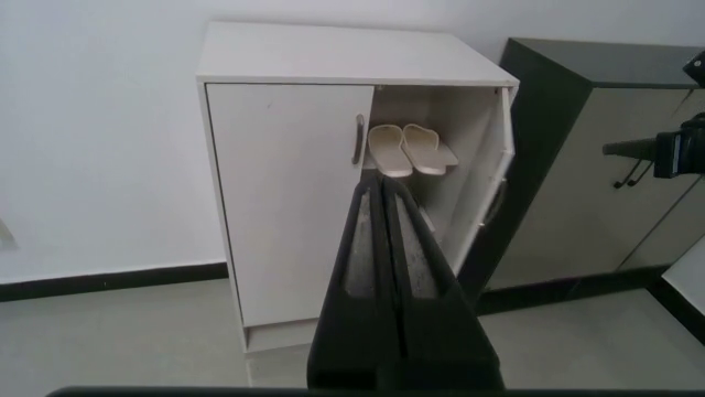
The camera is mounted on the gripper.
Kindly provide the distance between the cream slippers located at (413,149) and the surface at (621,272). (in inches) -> 42.7 inches.
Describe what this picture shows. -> A dark gripper points toward a white cabinet with one door open and a pair of cream slippers inside, with a grey cabinet to its right.
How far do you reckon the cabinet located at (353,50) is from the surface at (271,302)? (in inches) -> 23.4 inches.
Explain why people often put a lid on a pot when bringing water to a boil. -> A lid traps heat and steam, so the water boils faster and uses less energy.
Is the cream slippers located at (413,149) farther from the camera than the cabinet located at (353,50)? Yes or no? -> Yes.
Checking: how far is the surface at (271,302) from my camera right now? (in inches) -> 34.2 inches.
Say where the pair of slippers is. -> On a shelf inside the white cabinet
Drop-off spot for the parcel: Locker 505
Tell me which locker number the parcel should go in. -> The parcel should go in locker 505.
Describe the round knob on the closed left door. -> The closed left door has a long, curved handle rather than a round knob.
